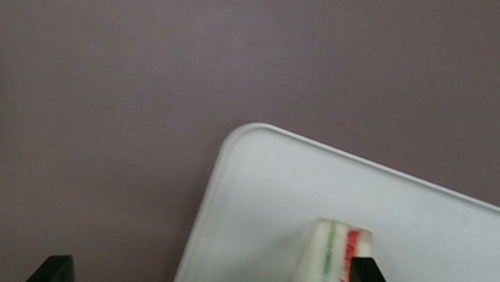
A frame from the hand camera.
(1) The tray at [499, 272] is to the right of the end effector, true?
Solution: yes
(2) In the gripper's frame of reference, is the tray at [499, 272] up or down from the jaws' axis, and how much? Roughly is fine. Answer in a sentence.
Solution: Move 14 centimetres down.
(3) Can you tell how far the tray at [499, 272] is from the camera? Roughly is fine. Answer in a sentence.
Solution: The camera is 42 centimetres from the tray at [499, 272].
